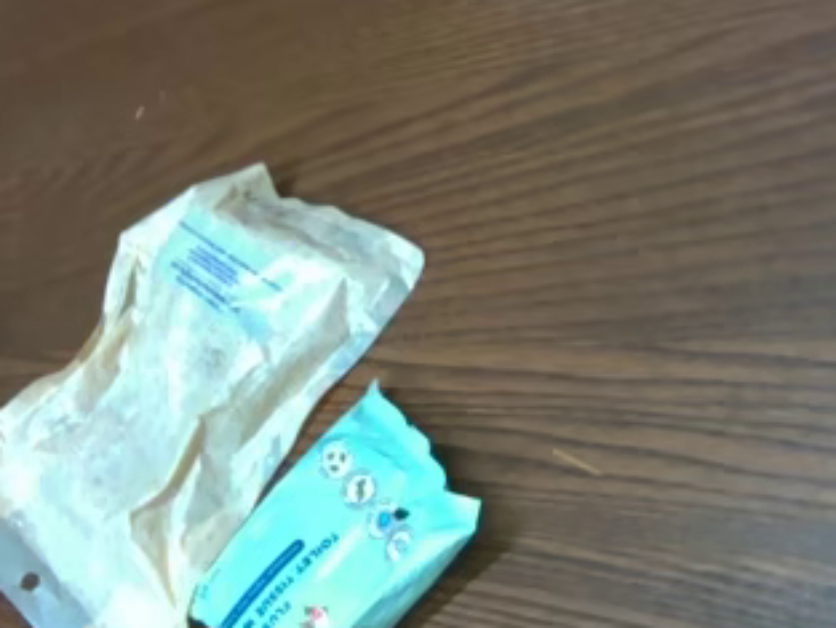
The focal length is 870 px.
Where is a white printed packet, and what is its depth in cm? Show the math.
Position in the image: (97, 487)
Edge pixels: (17, 604), (329, 210)
Apparent span = √((329 − 17)² + (604 − 210)²) = 503 px
True span ≈ 22.9 cm
Depth = focal length × true span / apparent span = 870 × 22.9 / 503 = 39.6 cm
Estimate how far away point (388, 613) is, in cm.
29.1
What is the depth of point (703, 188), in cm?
30.2
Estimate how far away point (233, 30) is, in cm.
47.8
